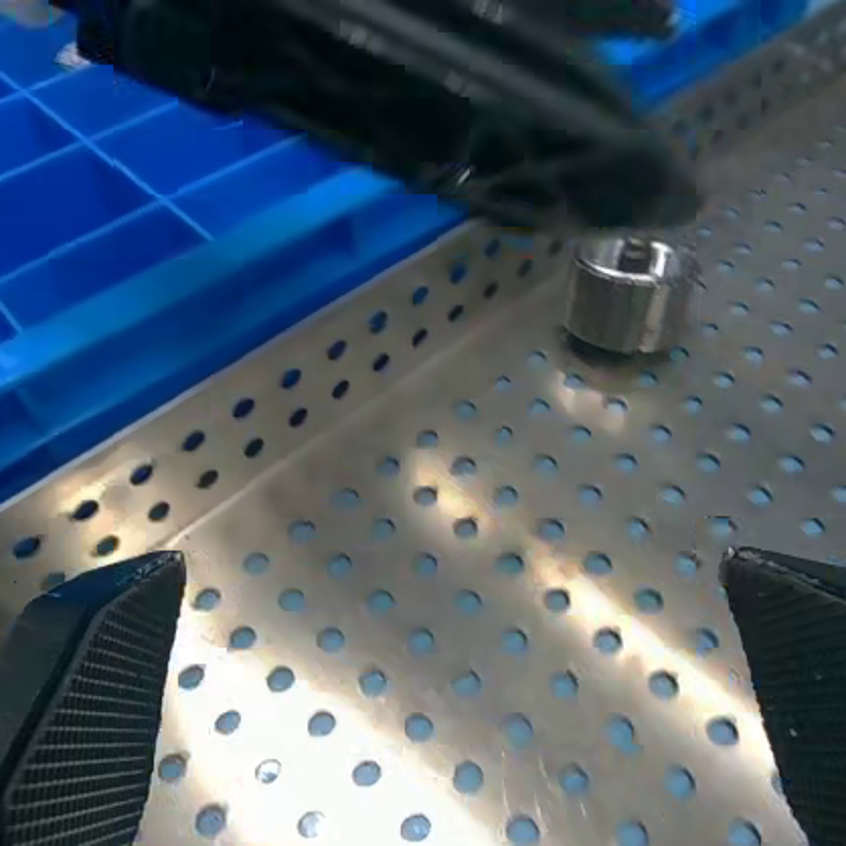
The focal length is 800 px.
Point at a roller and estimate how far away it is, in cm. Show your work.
Position in the image: (630, 292)
Endpoints: (570, 284), (687, 307)
Size in pixels = √((687 − 570)² + (307 − 284)²) = 119 px
Real size ≈ 3.5 cm
Distance from the camera = focal length × real size ÷ size in pixels = 800 × 3.5 ÷ 119 = 23.5 cm
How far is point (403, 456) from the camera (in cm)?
22.9
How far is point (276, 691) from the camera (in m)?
0.188
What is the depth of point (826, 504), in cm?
20.9
